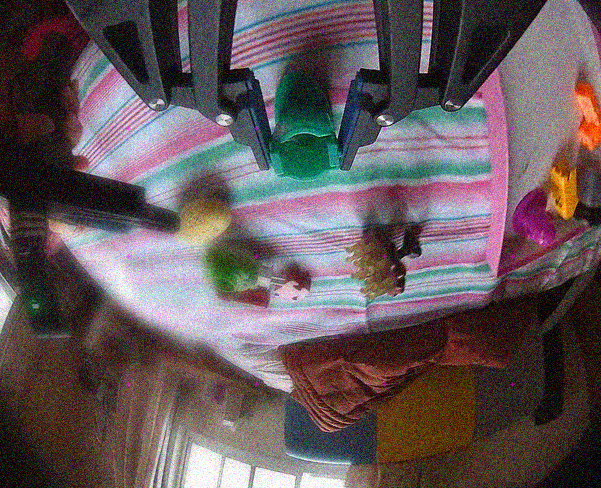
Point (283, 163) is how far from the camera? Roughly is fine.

roughly 11 cm

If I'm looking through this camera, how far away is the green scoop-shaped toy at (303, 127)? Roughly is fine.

roughly 10 cm

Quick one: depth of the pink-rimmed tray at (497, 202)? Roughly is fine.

roughly 15 cm

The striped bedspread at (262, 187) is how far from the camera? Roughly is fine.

roughly 19 cm

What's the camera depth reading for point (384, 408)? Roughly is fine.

roughly 60 cm

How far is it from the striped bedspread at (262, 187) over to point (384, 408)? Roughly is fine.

roughly 87 cm

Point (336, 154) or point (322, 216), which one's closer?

point (336, 154)

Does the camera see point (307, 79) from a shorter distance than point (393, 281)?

yes

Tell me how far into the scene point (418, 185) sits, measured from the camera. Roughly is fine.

roughly 17 cm

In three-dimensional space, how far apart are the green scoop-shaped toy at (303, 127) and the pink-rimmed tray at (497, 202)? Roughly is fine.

roughly 17 cm

